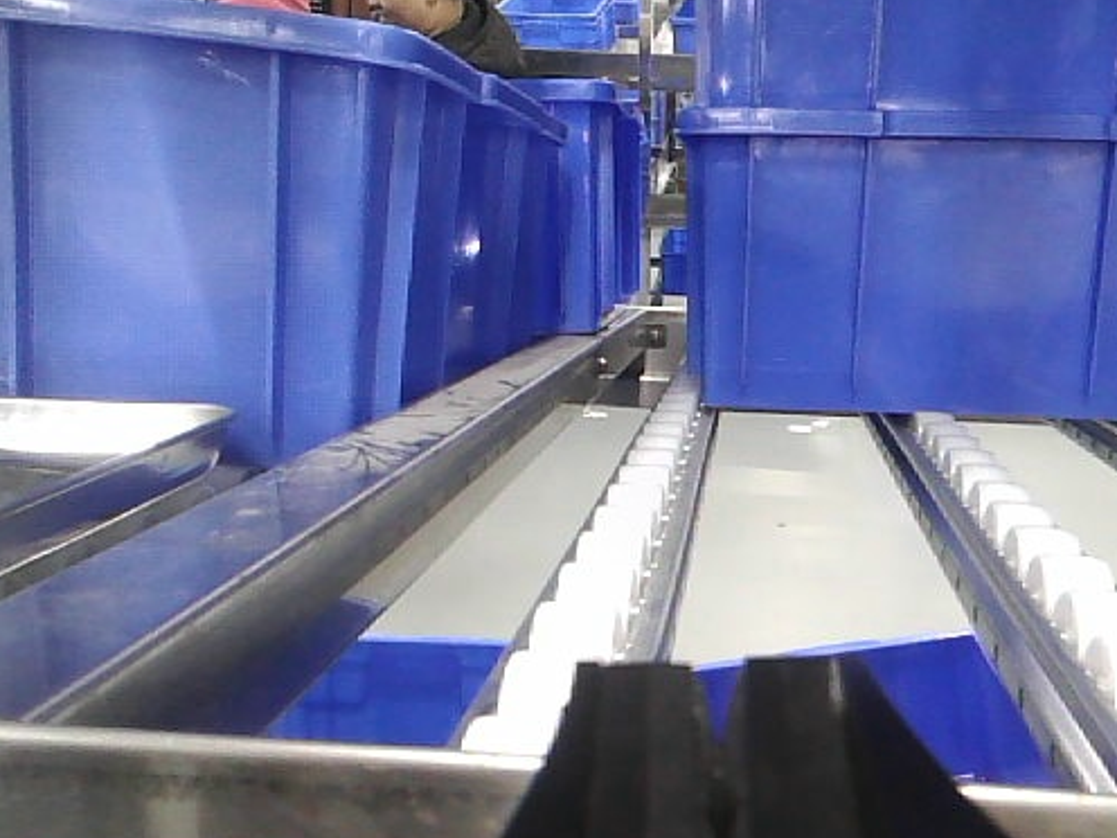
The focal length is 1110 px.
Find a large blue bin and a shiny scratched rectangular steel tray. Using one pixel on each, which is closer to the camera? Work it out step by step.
Large blue bin: pixel (221, 185), depth ≈ 42.3 cm
Shiny scratched rectangular steel tray: pixel (73, 456), depth ≈ 38.0 cm
Depths: 38.0 < 42.3
Closer: shiny scratched rectangular steel tray
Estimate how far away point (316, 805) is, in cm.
16.9
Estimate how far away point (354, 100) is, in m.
0.417
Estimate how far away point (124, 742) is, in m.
0.170
